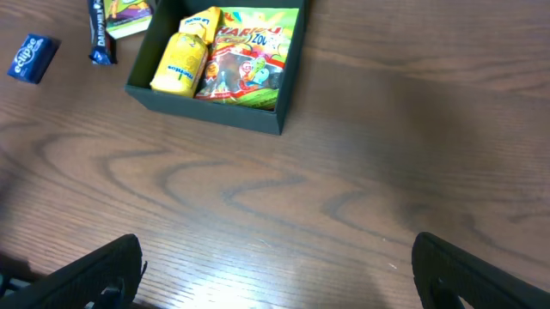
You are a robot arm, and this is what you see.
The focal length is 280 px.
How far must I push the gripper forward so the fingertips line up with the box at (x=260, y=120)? I'd say 26.4 centimetres.
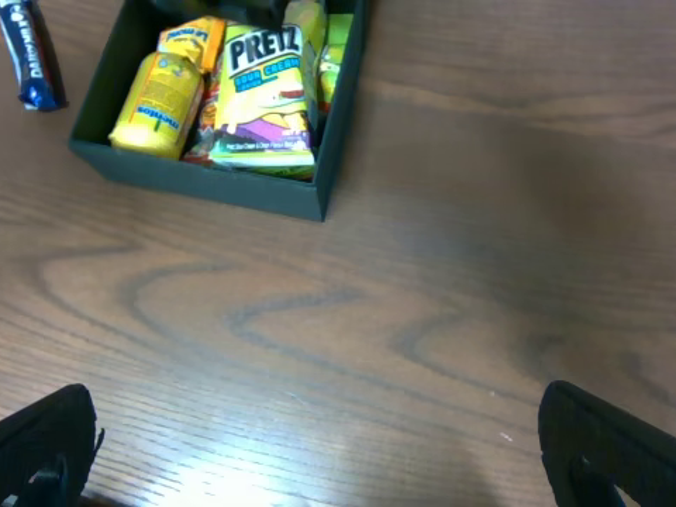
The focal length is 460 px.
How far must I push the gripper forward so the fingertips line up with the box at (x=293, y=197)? I'd say 26.3 centimetres.
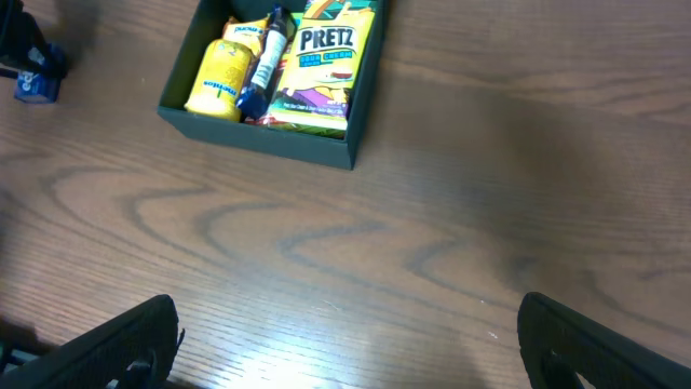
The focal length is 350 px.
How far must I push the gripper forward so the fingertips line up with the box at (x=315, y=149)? I'd say 26.7 centimetres.
